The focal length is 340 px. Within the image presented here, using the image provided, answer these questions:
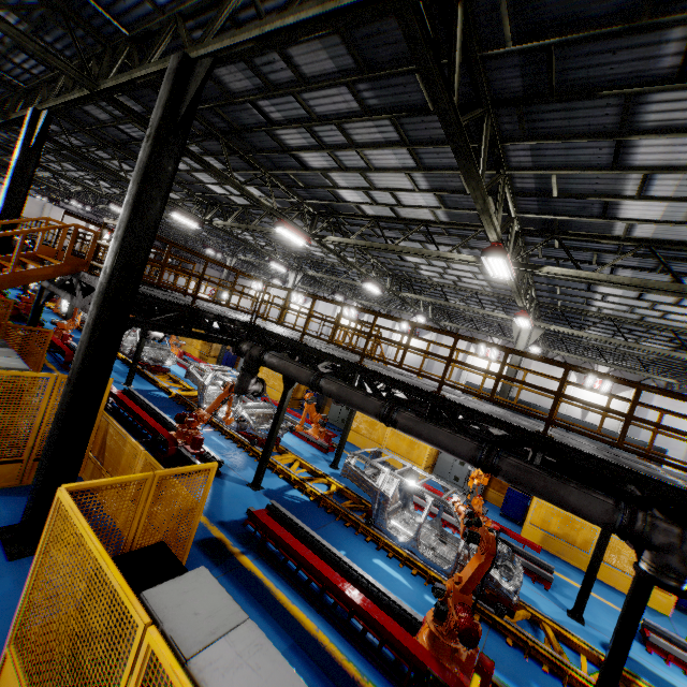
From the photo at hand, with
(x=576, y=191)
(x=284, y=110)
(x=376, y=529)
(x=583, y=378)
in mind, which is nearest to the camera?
(x=576, y=191)

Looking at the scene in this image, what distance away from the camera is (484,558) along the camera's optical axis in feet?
18.4

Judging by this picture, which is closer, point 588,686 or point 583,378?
point 588,686

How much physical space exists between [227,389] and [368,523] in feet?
18.0

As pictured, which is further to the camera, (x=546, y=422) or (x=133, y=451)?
(x=133, y=451)

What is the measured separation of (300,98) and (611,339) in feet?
48.4

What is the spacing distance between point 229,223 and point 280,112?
385 inches

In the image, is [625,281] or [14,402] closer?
[14,402]

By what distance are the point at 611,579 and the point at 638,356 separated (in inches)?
546

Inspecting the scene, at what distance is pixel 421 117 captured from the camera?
6.61 metres

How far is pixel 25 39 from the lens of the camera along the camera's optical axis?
21.4 feet

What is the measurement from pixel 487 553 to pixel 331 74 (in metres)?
8.74

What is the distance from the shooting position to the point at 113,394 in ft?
36.4

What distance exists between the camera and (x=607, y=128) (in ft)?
17.9

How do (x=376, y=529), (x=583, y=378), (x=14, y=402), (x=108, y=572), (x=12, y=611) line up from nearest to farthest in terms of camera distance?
1. (x=108, y=572)
2. (x=12, y=611)
3. (x=14, y=402)
4. (x=376, y=529)
5. (x=583, y=378)

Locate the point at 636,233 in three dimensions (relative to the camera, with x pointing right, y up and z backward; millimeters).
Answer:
(6832, 2570, -8023)

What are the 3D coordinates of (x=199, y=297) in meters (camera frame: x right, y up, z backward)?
(-3.72, 1.18, -8.85)

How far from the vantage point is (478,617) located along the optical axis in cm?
718

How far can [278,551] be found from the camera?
723 cm

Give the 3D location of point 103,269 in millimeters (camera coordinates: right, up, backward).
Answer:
(-3781, 1159, -5414)

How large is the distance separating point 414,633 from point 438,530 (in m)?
3.63

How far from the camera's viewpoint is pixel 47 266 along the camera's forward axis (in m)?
7.52

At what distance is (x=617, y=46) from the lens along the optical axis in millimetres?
4234
